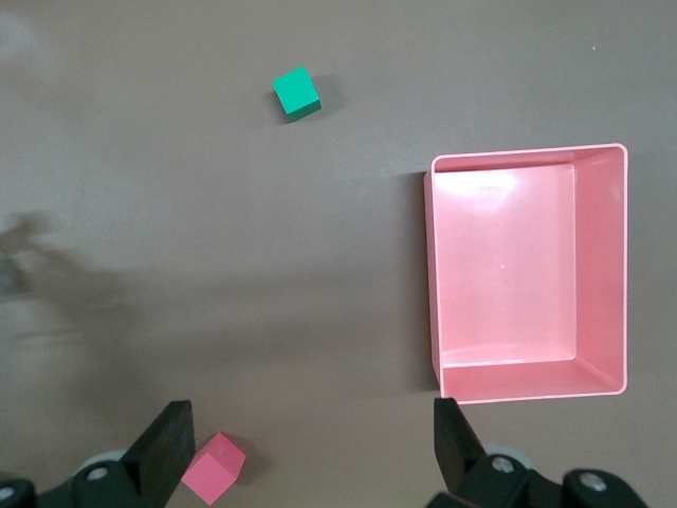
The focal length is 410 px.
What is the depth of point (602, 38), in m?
0.58
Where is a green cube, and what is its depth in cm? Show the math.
Position in the image: (294, 89)
Opposite edges: (287, 74), (307, 115)
Apparent size = √((307 − 287)² + (115 − 74)²) = 46 px
True size ≈ 6.0 cm
Depth = focal length × true size ÷ apparent size = 410 × 6.0 ÷ 46 = 53.5 cm
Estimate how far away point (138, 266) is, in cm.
62.3
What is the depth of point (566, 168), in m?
0.60
